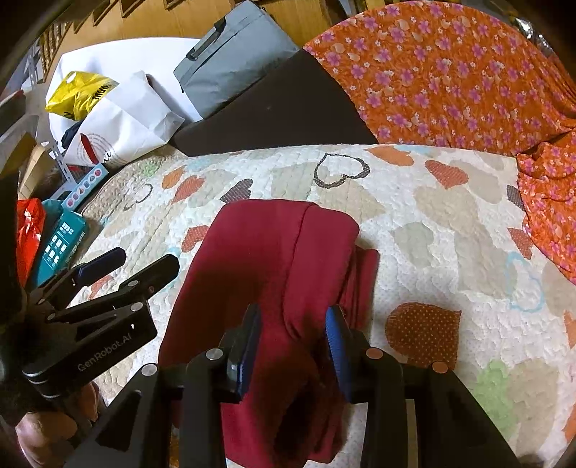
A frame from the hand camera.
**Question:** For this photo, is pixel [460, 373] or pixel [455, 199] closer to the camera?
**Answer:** pixel [460, 373]

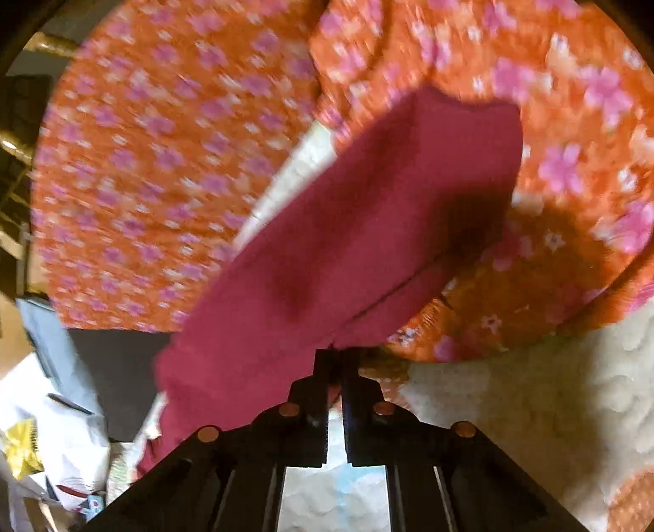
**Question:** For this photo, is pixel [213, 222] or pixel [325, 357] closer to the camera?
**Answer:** pixel [325, 357]

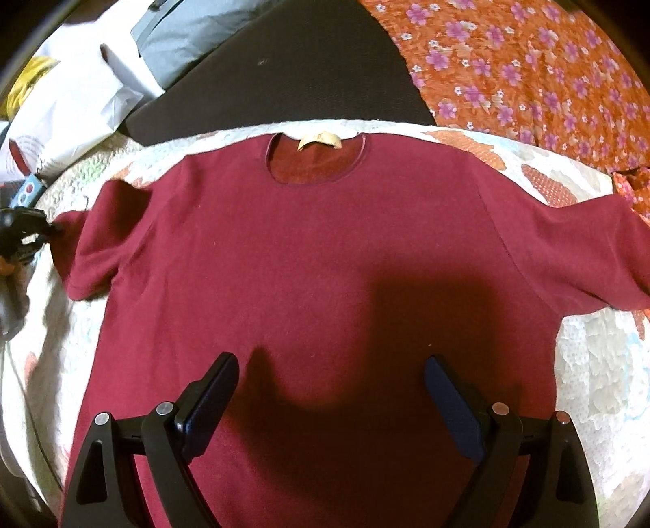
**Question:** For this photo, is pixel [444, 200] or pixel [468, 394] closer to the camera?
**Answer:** pixel [468, 394]

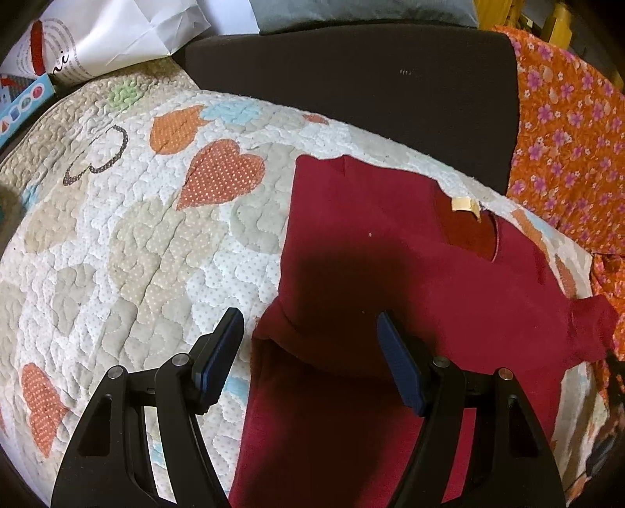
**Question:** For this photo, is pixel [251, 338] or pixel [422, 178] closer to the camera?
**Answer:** pixel [251, 338]

